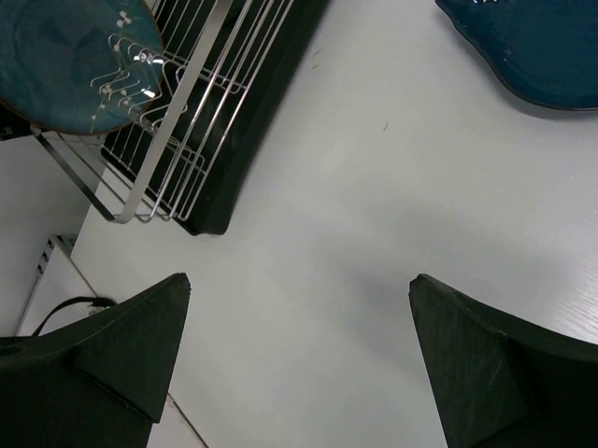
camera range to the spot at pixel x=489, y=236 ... 308 mm
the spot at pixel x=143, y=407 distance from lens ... 105 mm
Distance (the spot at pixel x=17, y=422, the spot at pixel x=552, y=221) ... 331 mm
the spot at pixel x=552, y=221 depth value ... 284 mm
